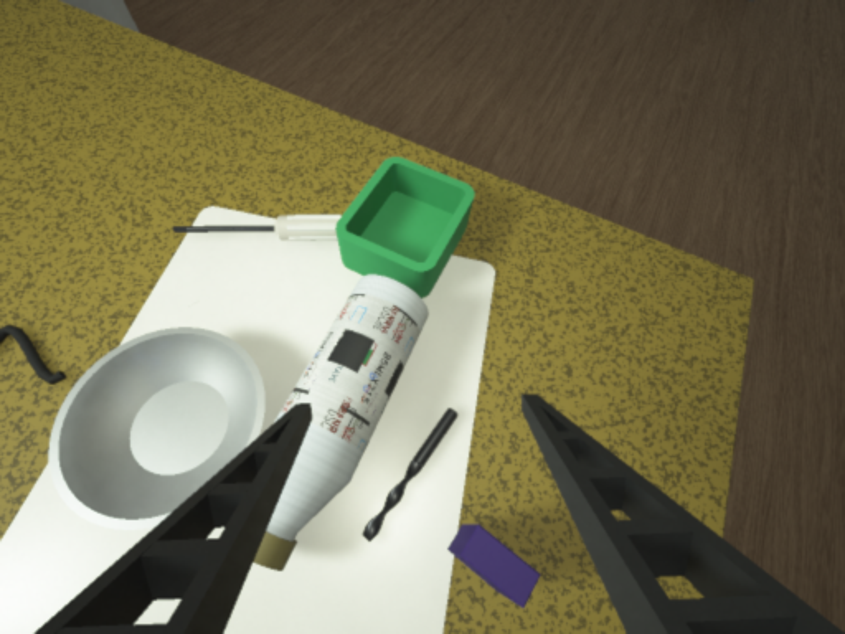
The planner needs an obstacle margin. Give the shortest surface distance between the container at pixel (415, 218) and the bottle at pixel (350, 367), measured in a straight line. 2.1 centimetres
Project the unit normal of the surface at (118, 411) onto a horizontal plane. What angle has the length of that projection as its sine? 36 degrees
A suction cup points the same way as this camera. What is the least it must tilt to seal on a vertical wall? 63 degrees
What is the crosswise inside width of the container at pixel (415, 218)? 6.3 centimetres
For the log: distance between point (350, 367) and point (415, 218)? 15.6 centimetres
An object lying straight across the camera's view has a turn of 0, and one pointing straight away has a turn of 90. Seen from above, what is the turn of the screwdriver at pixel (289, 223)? 4 degrees
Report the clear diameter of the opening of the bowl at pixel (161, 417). 10.3 centimetres
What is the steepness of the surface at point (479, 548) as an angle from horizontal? 1 degree
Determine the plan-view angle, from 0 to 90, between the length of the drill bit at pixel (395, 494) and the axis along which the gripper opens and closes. 52 degrees
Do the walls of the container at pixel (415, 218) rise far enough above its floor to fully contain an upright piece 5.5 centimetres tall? no
